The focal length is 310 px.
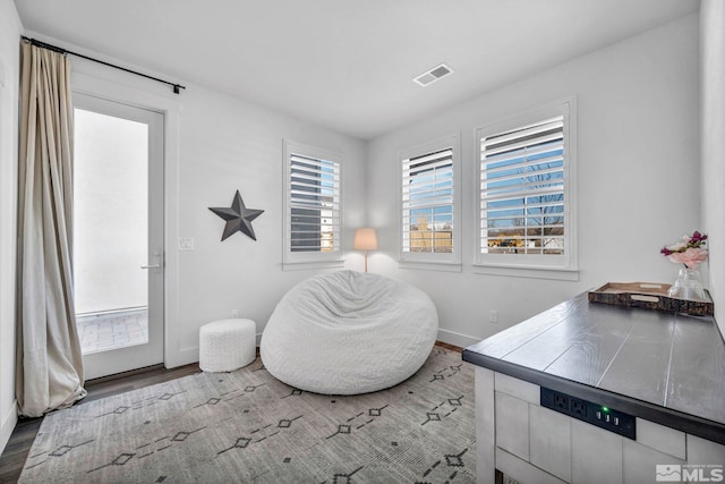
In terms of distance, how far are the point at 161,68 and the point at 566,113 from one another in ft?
11.7

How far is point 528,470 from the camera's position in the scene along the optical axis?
0.88m

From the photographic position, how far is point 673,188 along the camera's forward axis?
219 cm

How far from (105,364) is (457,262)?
3.40m

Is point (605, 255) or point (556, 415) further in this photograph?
point (605, 255)

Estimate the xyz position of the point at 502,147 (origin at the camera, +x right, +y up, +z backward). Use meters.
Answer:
(1.39, 0.93, -3.08)

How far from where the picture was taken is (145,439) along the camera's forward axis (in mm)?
1814

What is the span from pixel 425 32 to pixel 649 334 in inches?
88.3

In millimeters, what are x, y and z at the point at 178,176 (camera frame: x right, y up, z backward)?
(-1718, 613, -2902)

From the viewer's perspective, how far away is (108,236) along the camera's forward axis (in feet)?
8.62

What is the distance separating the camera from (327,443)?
1.76 m

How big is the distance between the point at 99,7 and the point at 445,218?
3352 mm

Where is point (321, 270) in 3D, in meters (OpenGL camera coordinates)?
(-0.54, -0.37, -4.04)

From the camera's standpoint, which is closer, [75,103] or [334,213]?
[75,103]

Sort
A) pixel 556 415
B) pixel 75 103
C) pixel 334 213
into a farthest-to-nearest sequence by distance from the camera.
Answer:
pixel 334 213, pixel 75 103, pixel 556 415

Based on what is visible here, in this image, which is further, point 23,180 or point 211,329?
point 211,329

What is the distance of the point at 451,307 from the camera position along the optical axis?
3.52m

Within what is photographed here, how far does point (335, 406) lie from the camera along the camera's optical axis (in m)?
2.15

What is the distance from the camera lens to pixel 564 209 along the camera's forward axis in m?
2.67

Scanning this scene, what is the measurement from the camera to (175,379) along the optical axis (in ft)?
8.58

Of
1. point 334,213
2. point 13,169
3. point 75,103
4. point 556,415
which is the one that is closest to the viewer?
point 556,415

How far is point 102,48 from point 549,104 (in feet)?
12.3

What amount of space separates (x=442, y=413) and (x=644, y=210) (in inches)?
82.2
